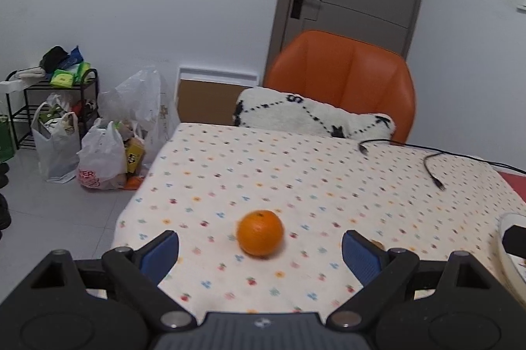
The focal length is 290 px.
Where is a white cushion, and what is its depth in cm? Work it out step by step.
Pixel: (303, 115)
Edges: (235, 104), (396, 126)
Size in pixels = √((396 - 235)² + (126 - 104)²) = 162 px
Actual size ≈ 48.2 cm
Distance = focal length · actual size / size in pixels = 290 · 48.2 / 162 = 86.3 cm
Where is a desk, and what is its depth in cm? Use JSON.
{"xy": [303, 174], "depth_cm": 39.0}
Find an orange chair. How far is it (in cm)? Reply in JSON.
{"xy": [342, 76], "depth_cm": 89.2}
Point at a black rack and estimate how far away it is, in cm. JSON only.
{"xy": [54, 99], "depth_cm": 128.8}
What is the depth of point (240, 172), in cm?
36.6
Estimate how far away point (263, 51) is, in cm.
155.3
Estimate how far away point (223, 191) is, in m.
0.33
